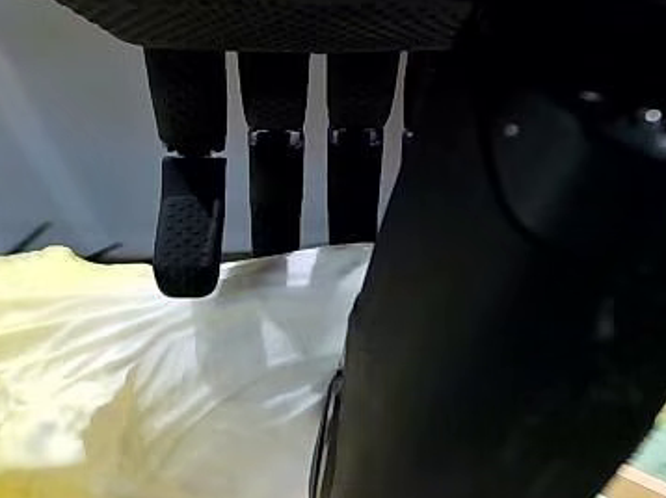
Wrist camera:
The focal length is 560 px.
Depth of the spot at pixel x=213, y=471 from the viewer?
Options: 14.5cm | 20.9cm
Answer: 14.5cm
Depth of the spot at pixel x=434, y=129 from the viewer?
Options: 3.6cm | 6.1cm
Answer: 6.1cm
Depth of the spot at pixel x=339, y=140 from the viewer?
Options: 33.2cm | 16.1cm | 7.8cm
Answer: 16.1cm
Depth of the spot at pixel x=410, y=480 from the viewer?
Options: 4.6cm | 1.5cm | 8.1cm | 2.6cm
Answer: 8.1cm
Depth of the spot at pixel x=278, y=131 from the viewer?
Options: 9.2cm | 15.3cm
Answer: 15.3cm
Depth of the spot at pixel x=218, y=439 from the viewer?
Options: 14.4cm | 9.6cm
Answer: 14.4cm
